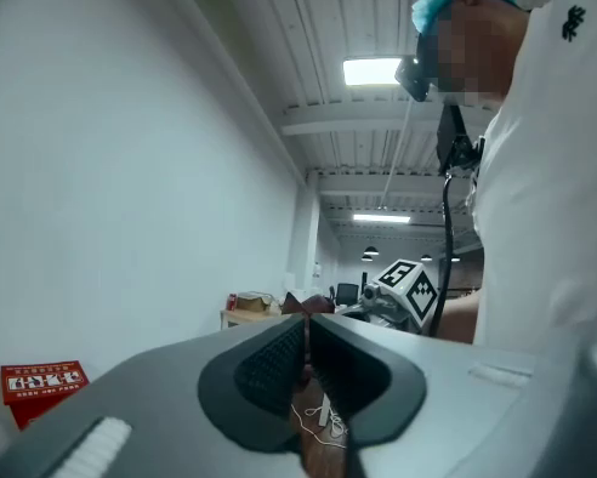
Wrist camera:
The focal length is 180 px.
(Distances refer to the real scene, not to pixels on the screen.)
How much distance lies between the spot at (x=171, y=96) and the spot at (x=153, y=199), point to point? 0.61 m
How much distance lies between the spot at (x=262, y=215) and the spot at (x=294, y=125), point to point? 1.12 m
How much distance lies between the spot at (x=226, y=193) and the spot at (x=420, y=125), point to point? 2.14 m
Could you estimate how far the spot at (x=226, y=193) is from the camera? 1.36 m
